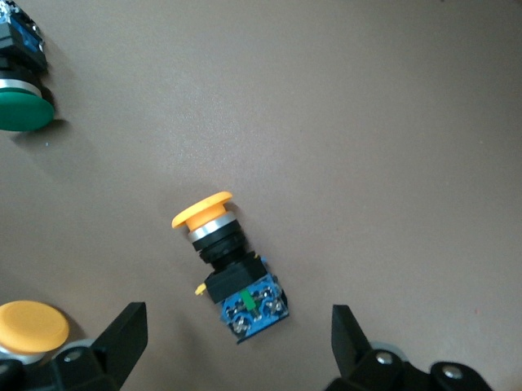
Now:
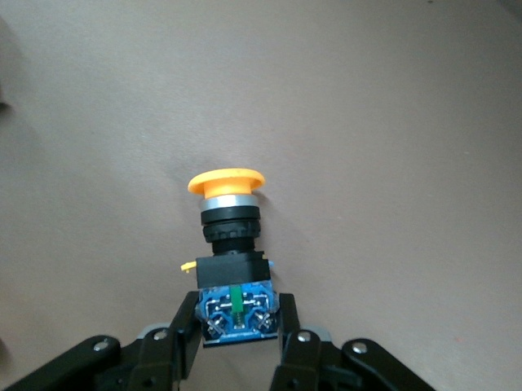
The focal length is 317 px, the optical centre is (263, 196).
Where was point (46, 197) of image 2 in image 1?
[105, 201]
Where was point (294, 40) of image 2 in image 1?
[316, 45]
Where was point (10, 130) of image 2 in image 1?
[69, 143]
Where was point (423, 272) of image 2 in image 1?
[443, 252]
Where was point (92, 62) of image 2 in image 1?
[135, 77]
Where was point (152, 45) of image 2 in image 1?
[188, 58]
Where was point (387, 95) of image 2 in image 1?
[404, 92]
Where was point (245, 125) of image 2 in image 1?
[276, 127]
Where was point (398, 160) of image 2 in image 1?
[417, 152]
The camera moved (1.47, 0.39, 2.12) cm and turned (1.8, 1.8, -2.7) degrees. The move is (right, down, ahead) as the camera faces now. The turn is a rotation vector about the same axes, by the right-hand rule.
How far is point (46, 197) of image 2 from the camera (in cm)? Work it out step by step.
In image 1: (105, 201)
Lens distortion: small
Without the rotation = (105, 201) rotated by (-1.8, -1.8, 2.7) degrees = (92, 203)
Parallax in x = 92 - 46 = 46 px
Pixels from centre = 92 - 263 = -171 px
Depth = (focal length · move right - pixels from centre · move ahead) / parallax = (317 · 1.47 - (-171) · 2.12) / 46 = (465.99 - (-362.52)) / 46 = 828.51 / 46 = 18.0 cm
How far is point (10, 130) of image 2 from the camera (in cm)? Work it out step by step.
In image 1: (69, 143)
Lens distortion: small
Without the rotation = (69, 143) rotated by (-1.8, -1.8, 2.7) degrees = (59, 143)
Parallax in x = 59 - 10 = 49 px
Pixels from centre = 59 - 263 = -204 px
Depth = (focal length · move right - pixels from centre · move ahead) / parallax = (317 · 1.47 - (-204) · 2.12) / 49 = (465.99 - (-432.48)) / 49 = 898.47 / 49 = 18.3 cm
